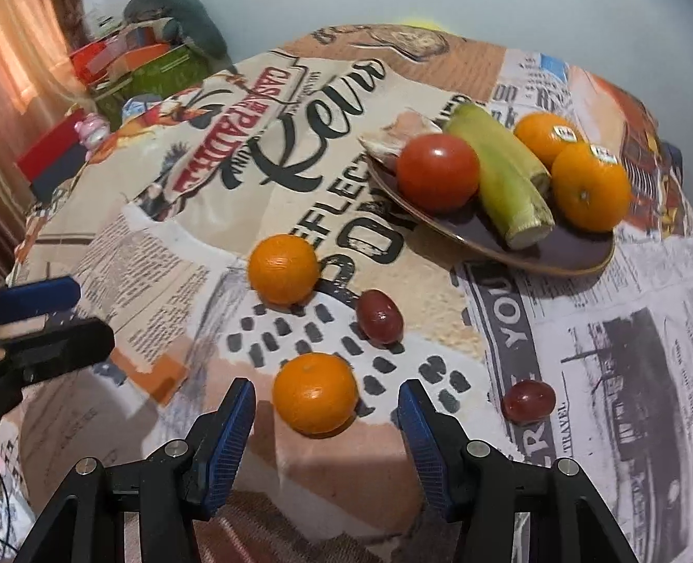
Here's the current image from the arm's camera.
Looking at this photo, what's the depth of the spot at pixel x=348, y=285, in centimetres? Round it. 17
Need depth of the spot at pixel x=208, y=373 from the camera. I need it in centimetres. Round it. 14
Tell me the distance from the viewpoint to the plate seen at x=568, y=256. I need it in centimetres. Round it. 16
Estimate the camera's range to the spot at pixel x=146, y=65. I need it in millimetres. 905
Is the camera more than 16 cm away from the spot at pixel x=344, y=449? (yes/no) no
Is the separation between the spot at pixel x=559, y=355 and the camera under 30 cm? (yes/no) yes
